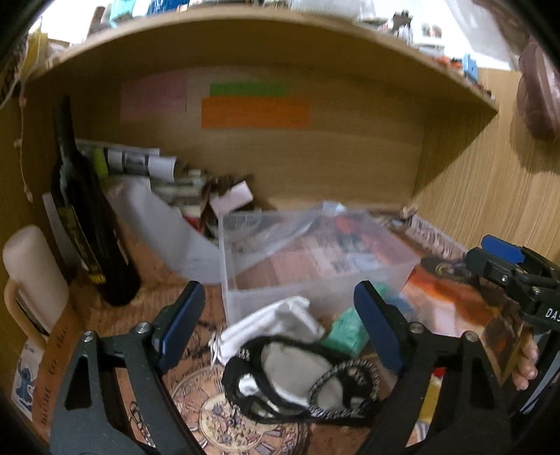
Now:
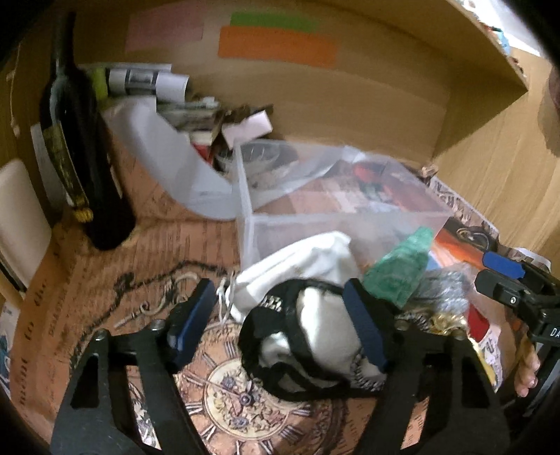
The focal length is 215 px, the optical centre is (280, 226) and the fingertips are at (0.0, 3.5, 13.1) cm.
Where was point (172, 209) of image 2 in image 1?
[171, 276]
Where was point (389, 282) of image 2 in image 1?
[348, 333]
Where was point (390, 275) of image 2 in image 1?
[348, 327]
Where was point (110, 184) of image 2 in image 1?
[117, 253]
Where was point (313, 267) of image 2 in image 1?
[276, 327]
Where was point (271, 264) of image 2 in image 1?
[246, 324]
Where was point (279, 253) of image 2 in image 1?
[252, 315]
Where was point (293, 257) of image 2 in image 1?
[262, 319]
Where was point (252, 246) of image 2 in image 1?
[232, 309]
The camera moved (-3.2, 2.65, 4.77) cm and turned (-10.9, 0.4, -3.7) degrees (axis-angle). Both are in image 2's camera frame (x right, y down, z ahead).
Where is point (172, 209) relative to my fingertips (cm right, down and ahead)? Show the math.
Same point in image 1: (171, 276)
Lens distortion: too large to triangulate
Depth by eye: about 21.1 cm
Right of the camera: about -11.6 cm
Down from the camera: about -1.8 cm
From the fingertips = (right, down, depth) - fingertips = (-11.6, -1.8, 21.1) - (0.0, 3.5, 13.1) = (-11.6, -5.3, 8.0) cm
Between the fingers? no
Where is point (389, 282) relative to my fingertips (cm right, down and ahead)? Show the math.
Same point in image 1: (348, 333)
Lens distortion: too large to triangulate
Depth by eye: about 16.5 cm
Right of the camera: about 9.5 cm
Down from the camera: about 4.9 cm
From the fingertips = (right, down, depth) - fingertips = (9.5, 4.9, 16.5) - (0.0, 3.5, 13.1) = (9.5, 1.4, 3.4) cm
Between the fingers? no
